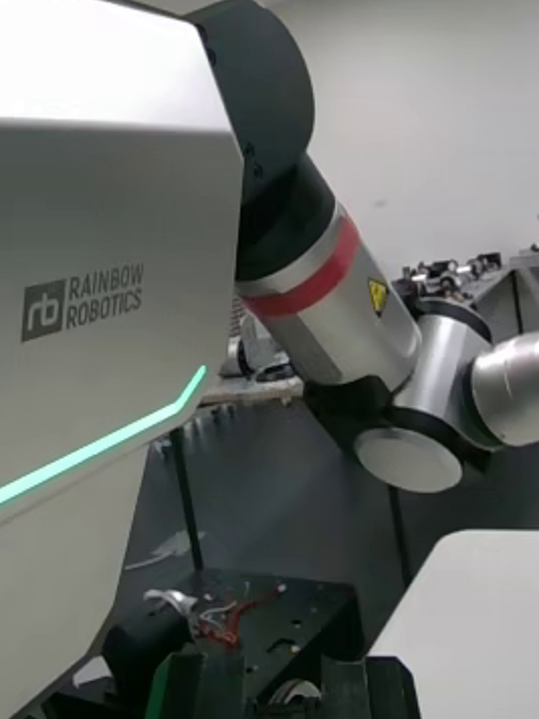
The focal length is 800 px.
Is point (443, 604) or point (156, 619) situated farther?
point (156, 619)

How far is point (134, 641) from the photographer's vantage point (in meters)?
1.90

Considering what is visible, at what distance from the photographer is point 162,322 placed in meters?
0.29

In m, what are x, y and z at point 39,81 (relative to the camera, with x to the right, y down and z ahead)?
(-0.064, -0.077, 0.216)

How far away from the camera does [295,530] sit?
3147mm

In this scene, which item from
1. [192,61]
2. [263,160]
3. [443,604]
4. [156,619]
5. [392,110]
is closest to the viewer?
[192,61]

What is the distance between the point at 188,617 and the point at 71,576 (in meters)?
2.05

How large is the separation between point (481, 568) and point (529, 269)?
394.1cm

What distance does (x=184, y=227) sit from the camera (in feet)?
0.92

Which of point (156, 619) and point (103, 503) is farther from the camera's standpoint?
point (156, 619)

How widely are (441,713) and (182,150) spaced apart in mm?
718

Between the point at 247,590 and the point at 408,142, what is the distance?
3.48 m

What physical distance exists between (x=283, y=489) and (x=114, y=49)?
11.215 ft

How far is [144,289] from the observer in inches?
10.64

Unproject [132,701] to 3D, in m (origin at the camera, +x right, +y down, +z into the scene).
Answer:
(-0.326, 0.813, 1.967)

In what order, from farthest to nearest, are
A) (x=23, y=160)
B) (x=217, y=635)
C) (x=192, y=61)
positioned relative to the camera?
(x=217, y=635), (x=192, y=61), (x=23, y=160)

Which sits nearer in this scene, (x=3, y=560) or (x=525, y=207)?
(x=3, y=560)

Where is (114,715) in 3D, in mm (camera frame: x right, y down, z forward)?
(-370, 847, 1973)

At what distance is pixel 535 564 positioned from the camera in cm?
107.9

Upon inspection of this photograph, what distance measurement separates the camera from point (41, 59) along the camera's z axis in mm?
221

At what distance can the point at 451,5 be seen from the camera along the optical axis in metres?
4.72

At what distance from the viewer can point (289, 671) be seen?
1978 millimetres

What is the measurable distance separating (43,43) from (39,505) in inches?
5.86
